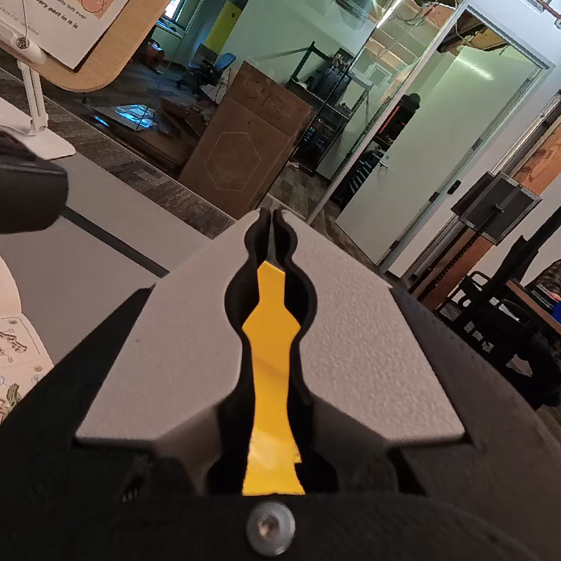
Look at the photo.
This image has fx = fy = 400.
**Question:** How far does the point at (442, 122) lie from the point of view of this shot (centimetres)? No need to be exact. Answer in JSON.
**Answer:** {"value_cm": 413}

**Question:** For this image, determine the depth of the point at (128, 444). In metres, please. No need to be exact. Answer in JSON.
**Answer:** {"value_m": 0.07}

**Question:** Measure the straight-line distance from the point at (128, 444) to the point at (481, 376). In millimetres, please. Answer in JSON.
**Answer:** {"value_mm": 62}

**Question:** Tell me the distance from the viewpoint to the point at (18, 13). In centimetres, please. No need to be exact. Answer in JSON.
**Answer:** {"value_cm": 38}

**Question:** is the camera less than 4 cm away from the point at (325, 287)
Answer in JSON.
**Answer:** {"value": false}

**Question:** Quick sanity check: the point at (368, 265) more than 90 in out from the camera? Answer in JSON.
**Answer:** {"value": true}

